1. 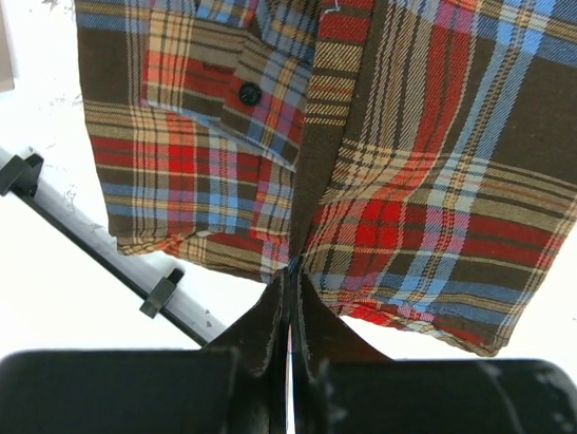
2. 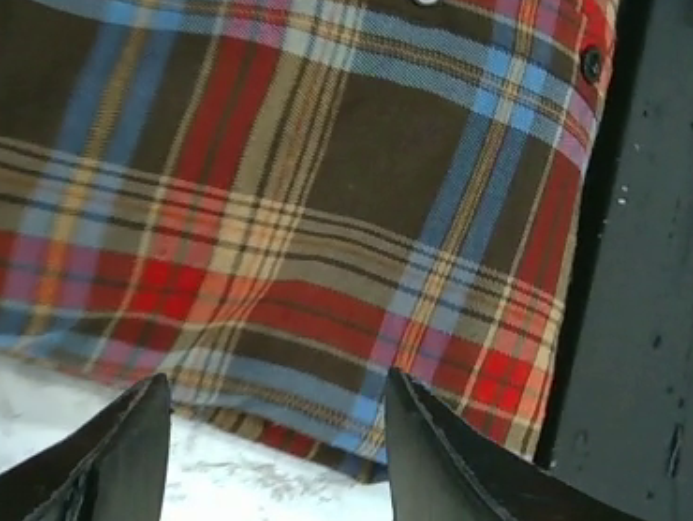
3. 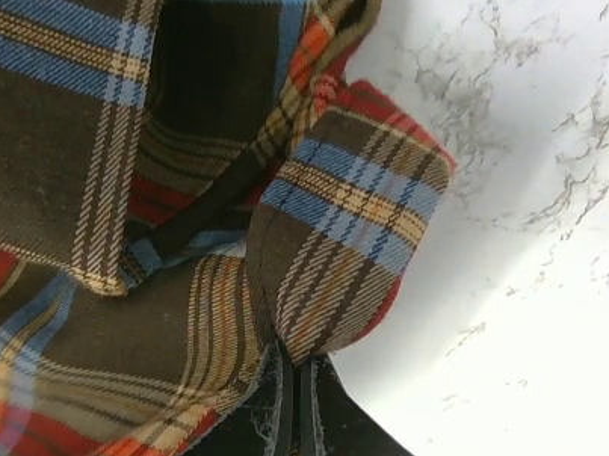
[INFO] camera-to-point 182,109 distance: 22 centimeters.
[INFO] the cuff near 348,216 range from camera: 14 centimeters.
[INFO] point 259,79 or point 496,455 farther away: Point 496,455.
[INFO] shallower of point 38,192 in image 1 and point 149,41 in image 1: Point 149,41 in image 1.
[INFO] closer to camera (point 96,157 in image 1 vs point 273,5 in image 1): Point 273,5 in image 1.
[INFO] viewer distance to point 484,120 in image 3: 21 centimeters.
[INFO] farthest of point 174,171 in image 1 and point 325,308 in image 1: Point 174,171 in image 1.
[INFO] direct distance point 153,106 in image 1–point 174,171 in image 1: 5 centimeters.
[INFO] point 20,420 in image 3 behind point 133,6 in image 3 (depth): 6 centimeters.
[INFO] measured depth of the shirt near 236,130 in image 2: 21 centimeters.
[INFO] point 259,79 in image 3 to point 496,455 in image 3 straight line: 19 centimeters.
